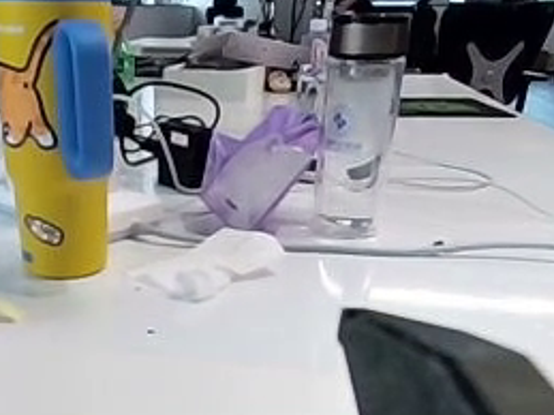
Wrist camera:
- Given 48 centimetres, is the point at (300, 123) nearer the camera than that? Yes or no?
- no
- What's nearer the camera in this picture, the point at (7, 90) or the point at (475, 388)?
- the point at (475, 388)
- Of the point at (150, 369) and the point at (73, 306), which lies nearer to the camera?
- the point at (150, 369)
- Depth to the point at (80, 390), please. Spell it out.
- thirty-three centimetres
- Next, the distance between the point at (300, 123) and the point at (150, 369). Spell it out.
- thirty-four centimetres
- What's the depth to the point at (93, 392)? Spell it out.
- thirty-three centimetres
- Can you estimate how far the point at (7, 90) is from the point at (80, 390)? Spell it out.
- twenty-three centimetres
